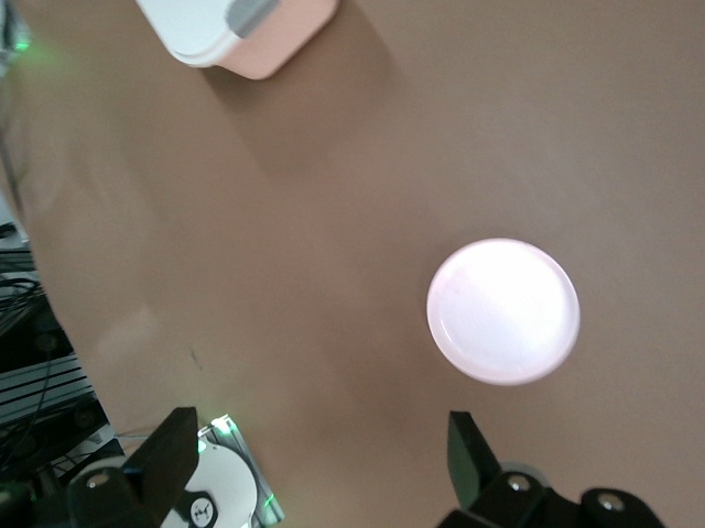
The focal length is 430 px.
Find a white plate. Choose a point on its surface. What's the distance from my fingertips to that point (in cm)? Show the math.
Where the fingertips would meet: pixel (327, 420), depth ~ 16.4 cm
White plate: pixel (502, 308), depth ~ 55.4 cm
Forward = object depth - fingertip depth = 55.4 - 16.4 = 39.0 cm
Right of the fingertips ~ 20.3 cm
Down from the fingertips ~ -0.4 cm
Distance = sqrt(forward**2 + right**2 + down**2) = sqrt(39.0**2 + 20.3**2 + (-0.4)**2) = 44.0 cm
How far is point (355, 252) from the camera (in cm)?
62.7
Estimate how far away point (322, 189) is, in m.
0.64
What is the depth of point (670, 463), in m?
0.50
